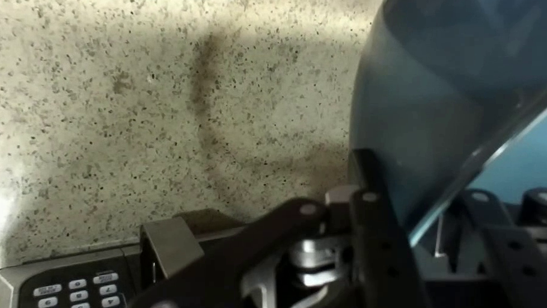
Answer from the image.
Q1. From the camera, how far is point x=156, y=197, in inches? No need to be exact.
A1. about 16 in

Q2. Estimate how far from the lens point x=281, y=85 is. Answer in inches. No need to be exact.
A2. about 17 in

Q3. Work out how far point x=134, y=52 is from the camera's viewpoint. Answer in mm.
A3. about 367 mm

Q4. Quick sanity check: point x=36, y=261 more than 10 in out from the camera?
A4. yes

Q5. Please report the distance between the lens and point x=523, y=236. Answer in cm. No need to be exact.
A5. about 10 cm

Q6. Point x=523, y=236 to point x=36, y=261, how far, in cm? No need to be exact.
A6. about 39 cm

